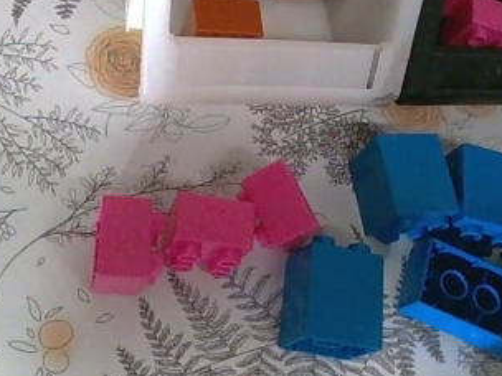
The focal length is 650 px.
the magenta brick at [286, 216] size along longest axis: 3 centimetres.
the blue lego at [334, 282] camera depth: 25 centimetres.
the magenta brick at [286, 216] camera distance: 26 centimetres.
